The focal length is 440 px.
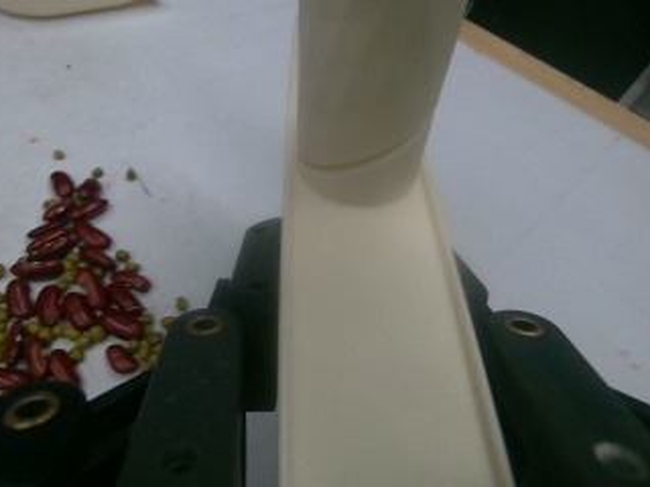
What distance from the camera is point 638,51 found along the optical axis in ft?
4.447

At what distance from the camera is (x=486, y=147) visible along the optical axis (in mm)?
269

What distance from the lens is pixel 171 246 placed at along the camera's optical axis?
172mm

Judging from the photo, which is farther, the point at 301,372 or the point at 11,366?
the point at 11,366

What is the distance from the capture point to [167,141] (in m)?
0.211

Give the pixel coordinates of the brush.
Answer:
(374,92)

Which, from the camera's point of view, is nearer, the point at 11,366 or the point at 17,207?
the point at 11,366

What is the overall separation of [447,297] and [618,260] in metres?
0.195

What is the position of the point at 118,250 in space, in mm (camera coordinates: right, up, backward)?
(-79, -3, -164)

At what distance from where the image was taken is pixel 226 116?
0.233m

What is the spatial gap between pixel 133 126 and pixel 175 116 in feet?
0.075

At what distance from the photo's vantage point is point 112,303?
150 millimetres

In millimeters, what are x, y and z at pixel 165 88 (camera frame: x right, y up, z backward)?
(-88, 85, -238)

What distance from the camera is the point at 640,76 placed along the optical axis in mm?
1356

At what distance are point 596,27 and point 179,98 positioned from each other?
1621 mm

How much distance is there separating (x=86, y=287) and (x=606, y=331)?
0.212 metres

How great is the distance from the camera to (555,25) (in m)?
1.511

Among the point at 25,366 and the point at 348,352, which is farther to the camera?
the point at 25,366
